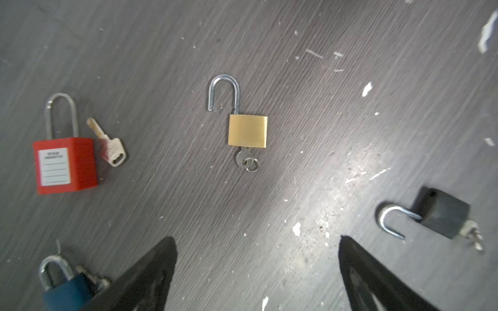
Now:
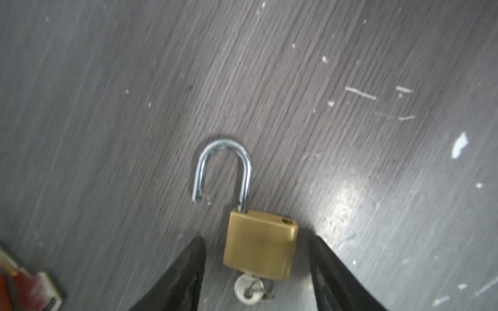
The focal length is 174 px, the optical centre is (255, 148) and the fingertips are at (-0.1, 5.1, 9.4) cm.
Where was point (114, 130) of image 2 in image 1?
[172, 59]
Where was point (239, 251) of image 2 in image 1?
[236, 134]
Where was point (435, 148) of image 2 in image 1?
[353, 89]
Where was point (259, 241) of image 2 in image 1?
[247, 125]
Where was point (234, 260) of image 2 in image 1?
[234, 140]
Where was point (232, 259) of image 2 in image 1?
[232, 140]
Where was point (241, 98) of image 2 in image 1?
[247, 49]
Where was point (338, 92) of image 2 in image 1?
[301, 52]
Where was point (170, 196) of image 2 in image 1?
[199, 101]
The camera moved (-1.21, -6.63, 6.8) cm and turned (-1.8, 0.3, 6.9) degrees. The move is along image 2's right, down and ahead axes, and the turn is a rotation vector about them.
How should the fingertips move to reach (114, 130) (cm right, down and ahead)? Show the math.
Match in image 1: (172, 59)
Lens distortion: small, but non-square pixels can throw off triangulation
Estimated depth ~ 9.7 cm
Right of the camera = (x - centre x) * depth / focal length = (114 - 255) * 9.7 / 174 = -7.9 cm
Down from the camera = (y - centre y) * depth / focal length = (130 - 148) * 9.7 / 174 = -1.0 cm
From the fingertips = (right, down, depth) - fingertips = (-7.9, -1.0, 9.7) - (-0.1, 5.1, 9.4) = (-7.8, -6.1, 0.3) cm
Between the fingers? no
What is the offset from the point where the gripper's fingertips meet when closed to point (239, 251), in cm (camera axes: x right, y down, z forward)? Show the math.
Match in image 1: (236, 134)
Lens distortion: small
Without the rotation = (236, 134) rotated by (1.8, -0.3, -6.9) degrees = (233, 131)
Shift in y = 131 - 251 = -120 px
Pixels from centre = 131 - 148 = -17 px
Depth = (focal length * move down - pixels from centre * move ahead) / shift = (174 * (-6.63) - (-17) * 6.8) / (-120) = (-1153.62 - (-115.6)) / (-120) = -1038.02 / (-120) = 8.7 cm
Right of the camera ~ -0.8 cm
Down from the camera ~ 4.8 cm
From the fingertips = (right, down, depth) - fingertips = (-0.8, 4.8, 8.7) - (-0.1, 5.1, 9.4) = (-0.7, -0.3, -0.7) cm
Between the fingers? yes
